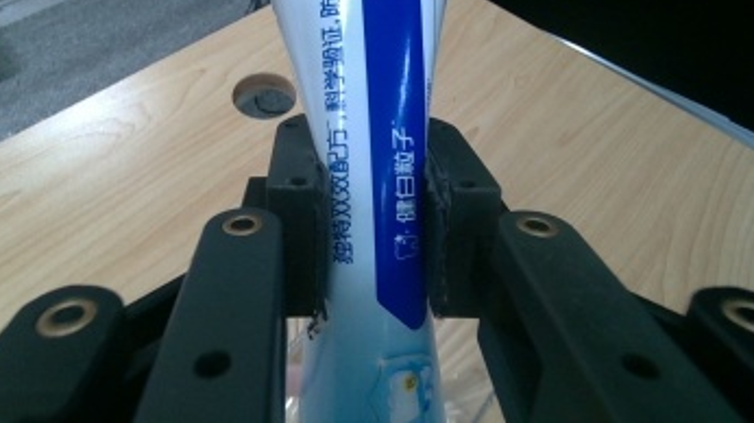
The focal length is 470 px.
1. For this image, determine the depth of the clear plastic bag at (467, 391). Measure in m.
0.247 m
